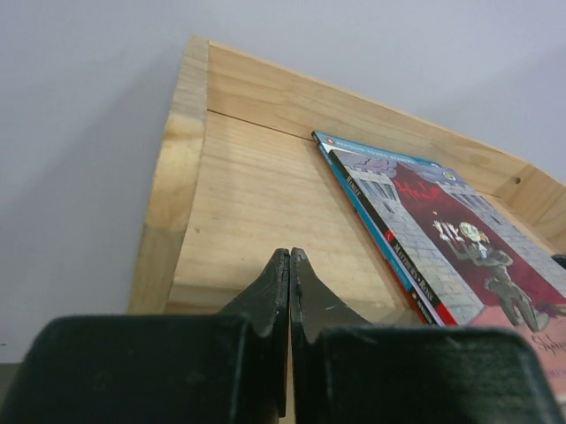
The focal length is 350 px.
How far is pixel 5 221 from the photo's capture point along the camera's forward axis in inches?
13.13

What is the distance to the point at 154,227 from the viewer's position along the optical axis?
0.366 feet

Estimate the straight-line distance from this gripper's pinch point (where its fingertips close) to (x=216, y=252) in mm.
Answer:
32

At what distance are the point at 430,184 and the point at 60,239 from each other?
1.206 ft

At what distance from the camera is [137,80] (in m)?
0.288

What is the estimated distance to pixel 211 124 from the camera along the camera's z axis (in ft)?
0.841

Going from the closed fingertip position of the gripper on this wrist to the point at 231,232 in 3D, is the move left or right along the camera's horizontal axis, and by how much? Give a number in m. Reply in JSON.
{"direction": "left", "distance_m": 0.028}

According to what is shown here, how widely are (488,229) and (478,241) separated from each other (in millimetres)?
27

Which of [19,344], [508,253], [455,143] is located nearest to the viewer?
[508,253]

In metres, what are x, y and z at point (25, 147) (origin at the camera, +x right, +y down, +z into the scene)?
(-0.228, -0.057, 0.297)

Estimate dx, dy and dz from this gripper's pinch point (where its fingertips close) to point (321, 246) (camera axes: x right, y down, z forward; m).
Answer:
(0.017, -0.001, 0.034)

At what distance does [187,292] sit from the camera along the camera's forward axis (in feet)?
0.432

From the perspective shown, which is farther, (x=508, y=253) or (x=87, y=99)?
(x=87, y=99)

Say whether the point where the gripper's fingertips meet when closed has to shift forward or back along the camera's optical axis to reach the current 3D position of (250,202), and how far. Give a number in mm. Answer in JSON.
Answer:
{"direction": "forward", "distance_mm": 44}

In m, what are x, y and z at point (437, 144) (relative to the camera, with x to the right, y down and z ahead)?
(0.151, -0.069, 0.346)

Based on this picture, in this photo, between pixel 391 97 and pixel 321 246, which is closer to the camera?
pixel 321 246

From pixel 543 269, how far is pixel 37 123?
0.394 metres

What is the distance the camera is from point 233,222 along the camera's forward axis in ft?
0.563

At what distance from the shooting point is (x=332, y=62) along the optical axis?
1.054ft

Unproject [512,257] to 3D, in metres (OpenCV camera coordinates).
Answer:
(0.141, 0.028, 0.214)

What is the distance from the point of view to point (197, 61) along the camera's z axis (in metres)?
0.197

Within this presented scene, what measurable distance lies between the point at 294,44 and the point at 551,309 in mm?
269

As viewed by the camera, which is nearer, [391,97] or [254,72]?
[254,72]

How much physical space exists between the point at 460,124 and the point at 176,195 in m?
0.393

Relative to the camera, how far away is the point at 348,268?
6.98 inches

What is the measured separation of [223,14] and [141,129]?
0.123 m

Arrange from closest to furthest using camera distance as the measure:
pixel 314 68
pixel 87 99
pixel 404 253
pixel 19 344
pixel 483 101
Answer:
pixel 404 253 < pixel 87 99 < pixel 314 68 < pixel 483 101 < pixel 19 344
